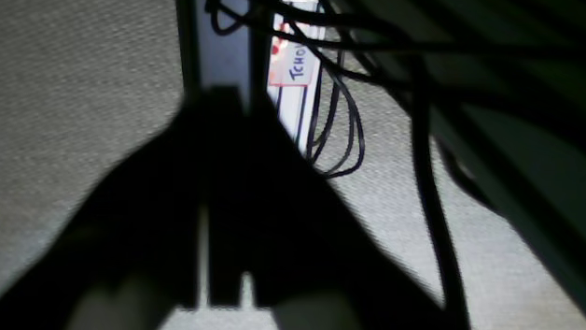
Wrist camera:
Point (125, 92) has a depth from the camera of 63.2 centimetres.
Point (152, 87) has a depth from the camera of 63.6 centimetres.
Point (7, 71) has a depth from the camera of 58.7 centimetres.
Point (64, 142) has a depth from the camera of 65.6 centimetres.
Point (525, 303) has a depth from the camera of 103.4 centimetres.
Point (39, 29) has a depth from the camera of 56.7 centimetres.
